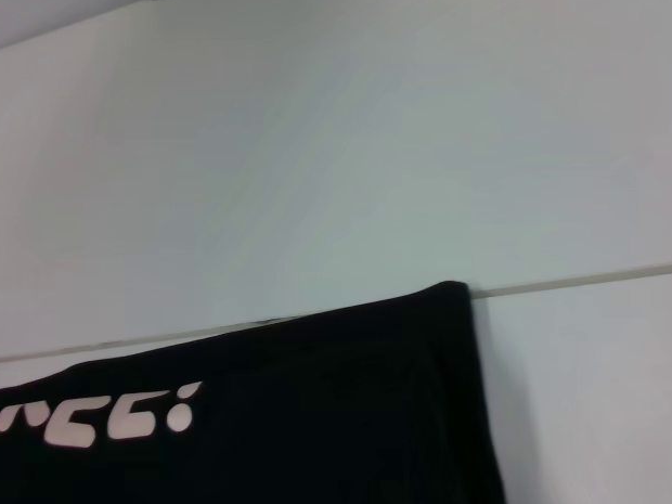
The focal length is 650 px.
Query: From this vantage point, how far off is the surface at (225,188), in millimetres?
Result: 504
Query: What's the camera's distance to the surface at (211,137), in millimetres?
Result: 569
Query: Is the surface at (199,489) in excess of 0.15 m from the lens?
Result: yes
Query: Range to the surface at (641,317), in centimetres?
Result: 30.2
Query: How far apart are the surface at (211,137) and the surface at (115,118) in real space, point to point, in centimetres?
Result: 15.4
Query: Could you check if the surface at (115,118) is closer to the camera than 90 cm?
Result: yes
